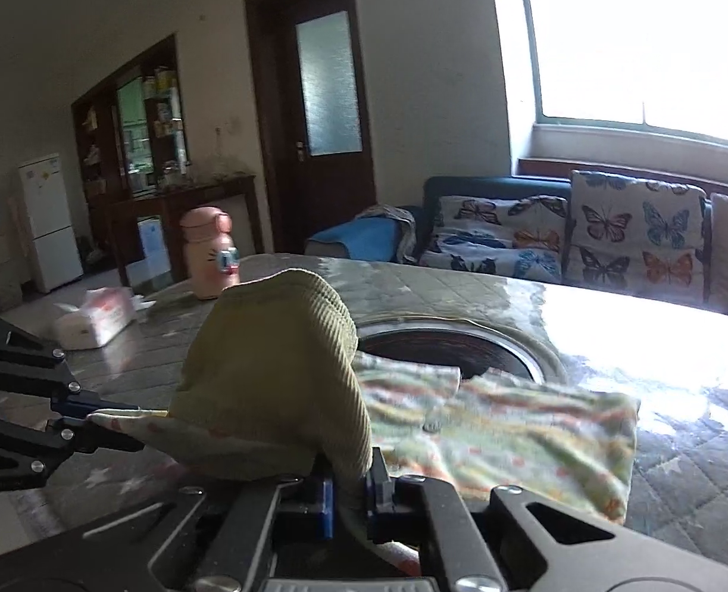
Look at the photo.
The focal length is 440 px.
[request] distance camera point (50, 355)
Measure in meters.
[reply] 0.24 m
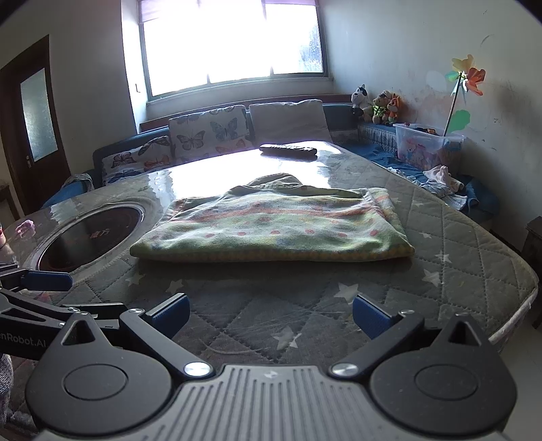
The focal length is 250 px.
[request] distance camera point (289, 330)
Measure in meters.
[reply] 0.19 m
